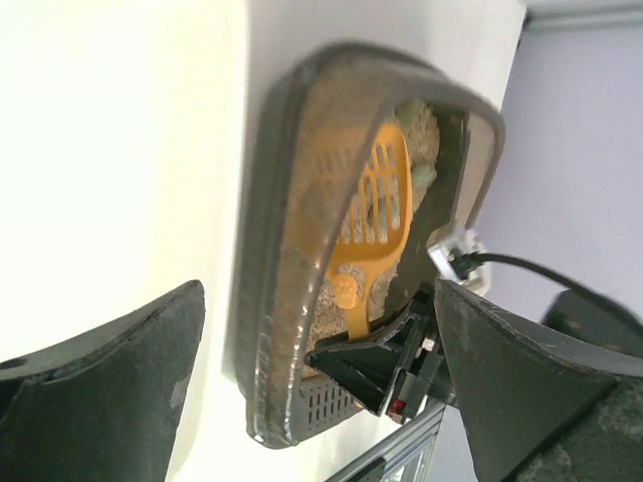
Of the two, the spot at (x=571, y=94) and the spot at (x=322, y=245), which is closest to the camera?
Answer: spot at (x=322, y=245)
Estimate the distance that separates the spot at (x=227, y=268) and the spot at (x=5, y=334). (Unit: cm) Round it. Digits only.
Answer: 13
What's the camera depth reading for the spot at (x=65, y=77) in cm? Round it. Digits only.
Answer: 21
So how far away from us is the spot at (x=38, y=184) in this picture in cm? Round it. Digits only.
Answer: 22
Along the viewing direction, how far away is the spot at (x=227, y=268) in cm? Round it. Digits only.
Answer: 24
